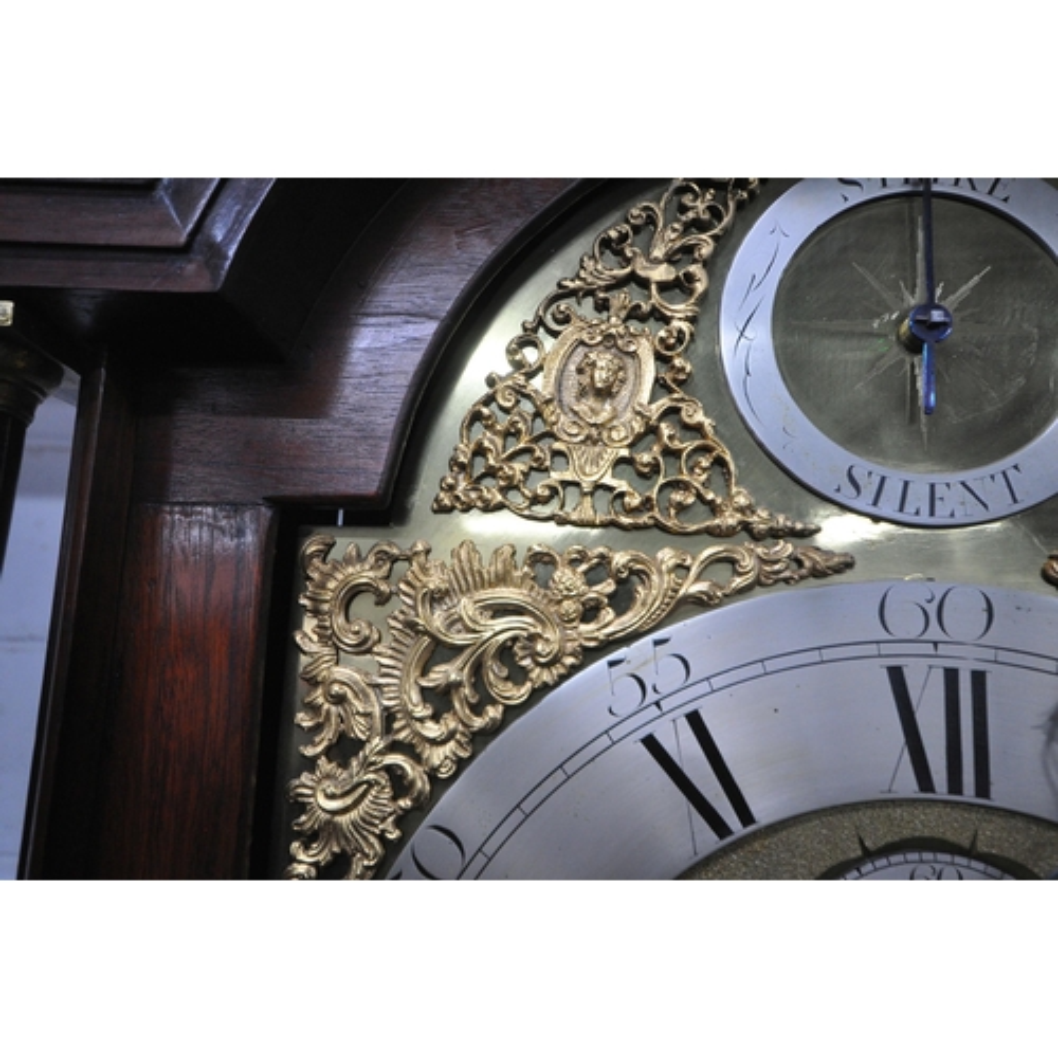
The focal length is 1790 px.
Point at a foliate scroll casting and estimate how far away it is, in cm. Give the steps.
Pixel: (466, 659)
Edge pixels: (293, 786), (847, 557)
Span in the image = √((847 - 293)² + (786 - 557)²) = 599 px
Physical span ≈ 13.6 cm
Depth = focal length × physical span / span in the image = 1790 × 13.6 / 599 = 40.6 cm
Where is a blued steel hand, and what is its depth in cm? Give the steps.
Pixel: (927, 312)
Edge pixels: (927, 178), (929, 413)
Span in the image = √((929 - 927)² + (413 - 178)²) = 235 px
Physical span ≈ 5.4 cm
Depth = focal length × physical span / span in the image = 1790 × 5.4 / 235 = 41.1 cm
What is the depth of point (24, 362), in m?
0.400
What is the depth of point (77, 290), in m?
0.387
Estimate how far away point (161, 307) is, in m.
0.395
